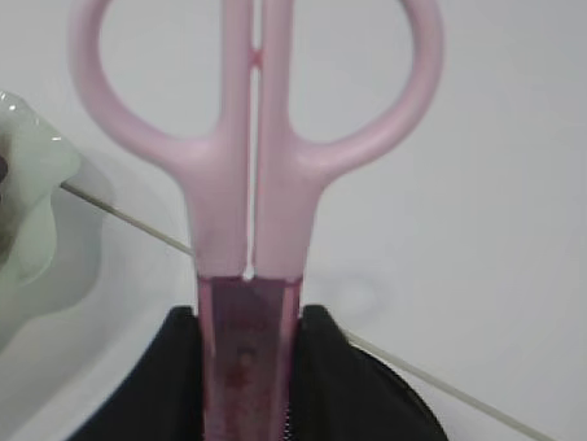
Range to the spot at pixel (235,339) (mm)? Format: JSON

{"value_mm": 113}

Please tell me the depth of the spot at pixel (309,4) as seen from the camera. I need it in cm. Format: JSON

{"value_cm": 56.9}

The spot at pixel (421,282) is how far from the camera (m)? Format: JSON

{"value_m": 0.339}

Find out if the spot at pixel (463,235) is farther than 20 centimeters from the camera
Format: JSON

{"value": true}

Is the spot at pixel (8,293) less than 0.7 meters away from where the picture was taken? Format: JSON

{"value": true}

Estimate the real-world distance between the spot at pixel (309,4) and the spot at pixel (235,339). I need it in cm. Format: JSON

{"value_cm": 50.5}

